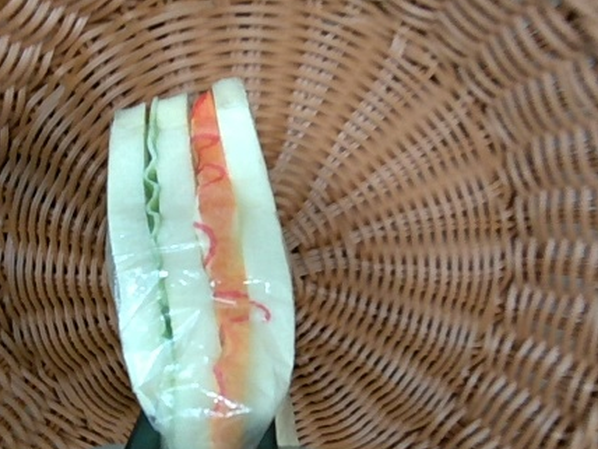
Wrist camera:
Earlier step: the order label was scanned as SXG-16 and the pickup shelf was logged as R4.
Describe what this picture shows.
A layered sandwich, or a model of one, in clear wrapping is seen against the inside of a brown wicker basket.
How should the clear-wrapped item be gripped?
Gently, without squashing it
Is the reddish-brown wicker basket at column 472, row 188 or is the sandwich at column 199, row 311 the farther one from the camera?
The reddish-brown wicker basket
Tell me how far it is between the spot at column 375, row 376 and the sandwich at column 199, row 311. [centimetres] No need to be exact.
About 13 centimetres
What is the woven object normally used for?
Holding or carrying things
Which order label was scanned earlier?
The order label scanned was SXG-16.
